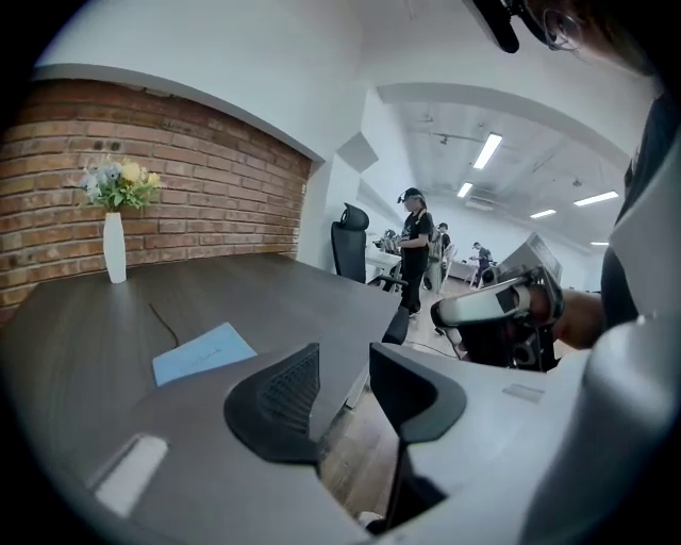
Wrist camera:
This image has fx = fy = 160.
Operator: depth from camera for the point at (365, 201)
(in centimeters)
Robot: 191.1 cm.
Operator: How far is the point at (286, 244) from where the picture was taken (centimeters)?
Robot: 102.9 cm.
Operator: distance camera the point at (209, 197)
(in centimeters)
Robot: 54.1 cm.
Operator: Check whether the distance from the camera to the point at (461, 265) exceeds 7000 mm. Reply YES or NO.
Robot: NO.
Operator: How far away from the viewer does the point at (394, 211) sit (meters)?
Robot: 2.572 m.
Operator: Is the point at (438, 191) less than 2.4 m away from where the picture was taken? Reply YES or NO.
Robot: NO.
